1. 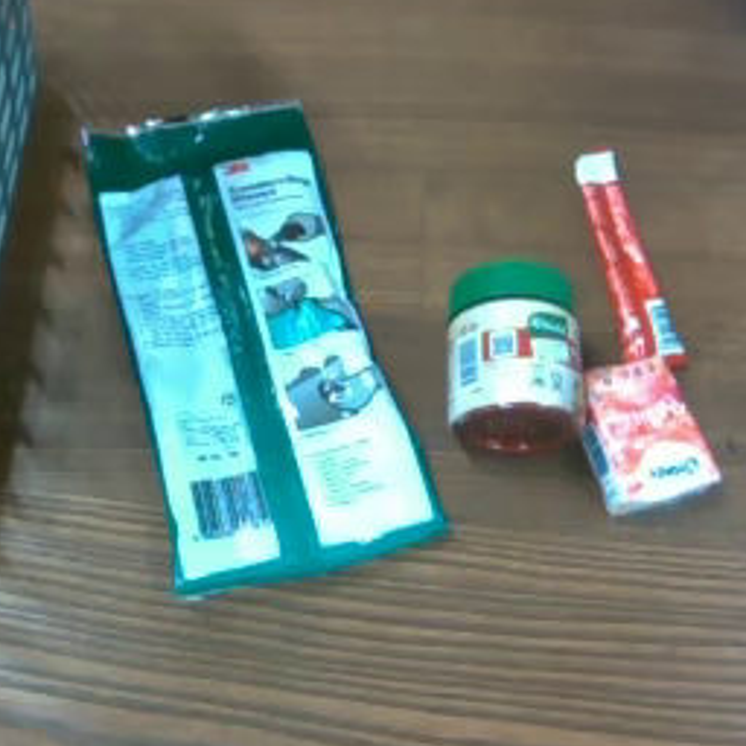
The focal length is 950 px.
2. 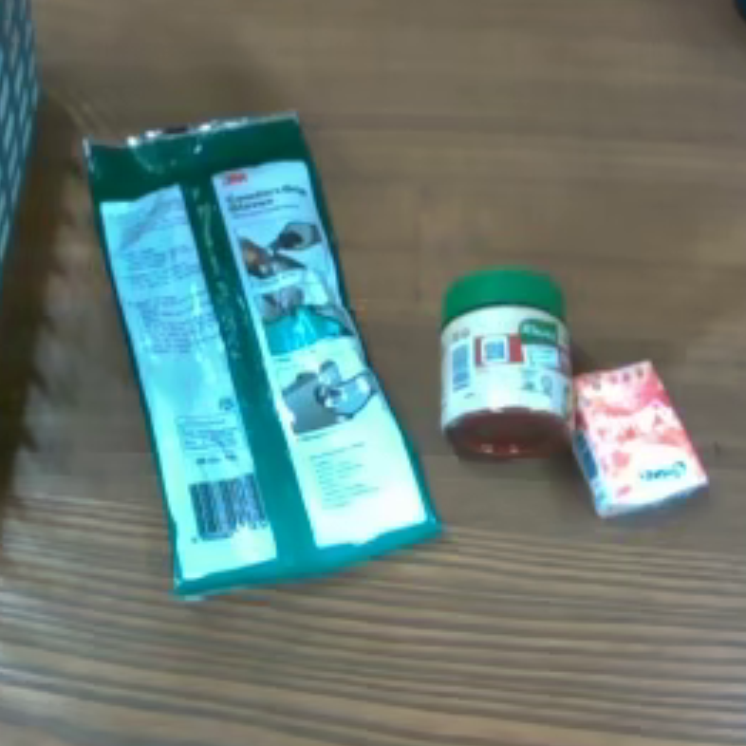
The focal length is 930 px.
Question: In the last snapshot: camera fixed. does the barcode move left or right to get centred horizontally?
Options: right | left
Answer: right

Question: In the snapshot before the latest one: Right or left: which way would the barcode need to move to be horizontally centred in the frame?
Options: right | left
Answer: right

